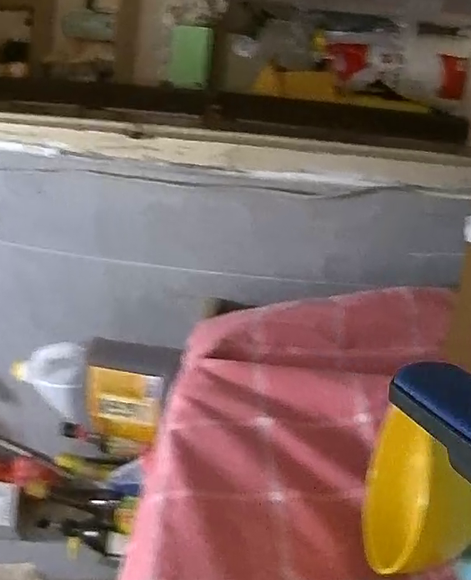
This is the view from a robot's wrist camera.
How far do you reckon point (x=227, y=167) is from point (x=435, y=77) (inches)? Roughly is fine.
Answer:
42in
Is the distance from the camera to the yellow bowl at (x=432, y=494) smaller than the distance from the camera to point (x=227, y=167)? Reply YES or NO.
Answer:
YES
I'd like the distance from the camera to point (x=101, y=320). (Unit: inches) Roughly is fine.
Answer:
33in
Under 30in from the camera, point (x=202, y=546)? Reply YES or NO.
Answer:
YES
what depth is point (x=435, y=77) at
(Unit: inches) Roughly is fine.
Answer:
56in
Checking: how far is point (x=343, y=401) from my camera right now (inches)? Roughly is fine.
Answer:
22in
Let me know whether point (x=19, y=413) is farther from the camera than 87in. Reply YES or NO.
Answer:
NO
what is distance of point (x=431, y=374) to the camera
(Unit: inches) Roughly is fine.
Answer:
4in
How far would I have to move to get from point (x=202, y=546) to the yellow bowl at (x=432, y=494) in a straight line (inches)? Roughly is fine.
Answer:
8in
